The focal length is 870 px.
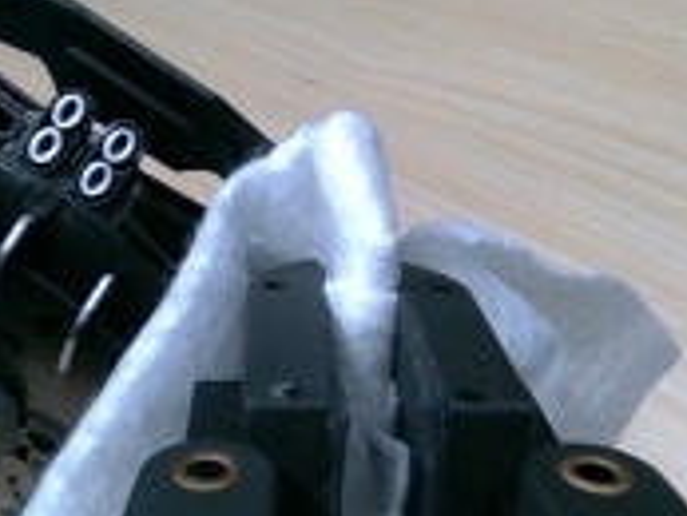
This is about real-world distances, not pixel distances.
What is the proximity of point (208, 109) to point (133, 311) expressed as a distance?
0.040m

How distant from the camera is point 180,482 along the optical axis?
0.213ft

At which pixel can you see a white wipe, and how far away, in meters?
(319, 248), 0.113 meters

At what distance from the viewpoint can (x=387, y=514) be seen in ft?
0.285

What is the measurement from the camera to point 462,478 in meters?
0.074

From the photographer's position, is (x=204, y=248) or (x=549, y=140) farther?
(x=549, y=140)

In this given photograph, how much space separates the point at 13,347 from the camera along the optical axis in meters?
0.130

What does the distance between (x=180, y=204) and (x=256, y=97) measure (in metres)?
0.233

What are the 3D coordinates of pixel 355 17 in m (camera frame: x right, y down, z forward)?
(0.005, -0.111, 0.402)

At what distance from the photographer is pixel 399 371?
0.308 ft

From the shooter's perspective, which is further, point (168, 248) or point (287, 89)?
point (287, 89)

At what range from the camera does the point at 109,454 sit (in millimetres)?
93

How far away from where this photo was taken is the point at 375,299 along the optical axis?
9.8 centimetres

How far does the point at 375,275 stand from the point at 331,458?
1.19 inches

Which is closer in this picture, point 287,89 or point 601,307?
point 601,307

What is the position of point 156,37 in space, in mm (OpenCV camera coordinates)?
(-96, -113, 438)

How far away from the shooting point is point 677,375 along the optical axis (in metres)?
0.218

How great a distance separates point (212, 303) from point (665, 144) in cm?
21.7
